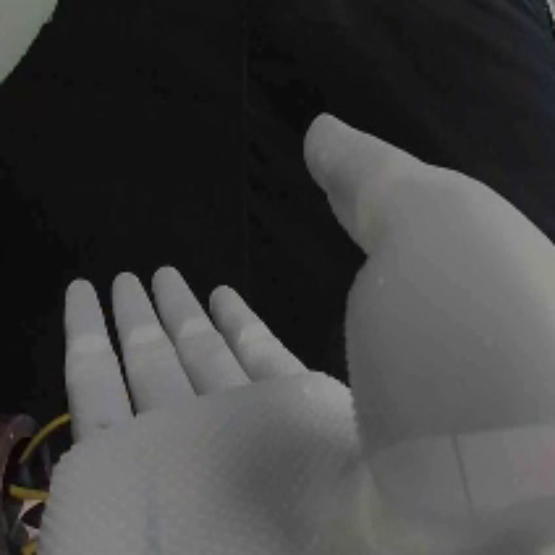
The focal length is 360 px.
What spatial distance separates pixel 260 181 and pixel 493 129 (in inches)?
28.57

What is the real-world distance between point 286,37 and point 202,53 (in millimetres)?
182

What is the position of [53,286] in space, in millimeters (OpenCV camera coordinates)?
(-351, 23, 507)

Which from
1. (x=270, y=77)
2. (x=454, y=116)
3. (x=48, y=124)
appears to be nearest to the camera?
(x=48, y=124)

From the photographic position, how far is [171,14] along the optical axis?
23.07 inches

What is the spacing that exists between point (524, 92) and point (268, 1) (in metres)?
0.910

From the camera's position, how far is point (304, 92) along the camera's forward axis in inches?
26.34

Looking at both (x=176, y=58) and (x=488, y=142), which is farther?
(x=488, y=142)

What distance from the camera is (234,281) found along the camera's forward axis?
0.604 metres

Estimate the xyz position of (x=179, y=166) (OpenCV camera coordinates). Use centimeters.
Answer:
(-17.0, -14.7, 58.3)

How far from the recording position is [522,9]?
0.977 metres

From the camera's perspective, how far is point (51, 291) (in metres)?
0.506

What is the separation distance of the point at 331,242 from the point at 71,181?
467 millimetres

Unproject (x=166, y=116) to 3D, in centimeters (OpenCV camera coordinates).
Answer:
(-19.9, -21.7, 57.8)

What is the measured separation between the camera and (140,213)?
558 mm

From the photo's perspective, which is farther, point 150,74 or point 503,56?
point 503,56

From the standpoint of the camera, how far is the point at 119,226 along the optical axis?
21.47 inches

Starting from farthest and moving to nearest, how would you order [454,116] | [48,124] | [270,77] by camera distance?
[454,116] > [270,77] > [48,124]

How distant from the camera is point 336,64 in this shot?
0.697 metres

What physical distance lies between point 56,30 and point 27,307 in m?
0.384

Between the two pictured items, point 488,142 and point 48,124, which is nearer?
point 48,124

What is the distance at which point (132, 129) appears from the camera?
557 millimetres

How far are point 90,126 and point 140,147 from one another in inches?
3.62
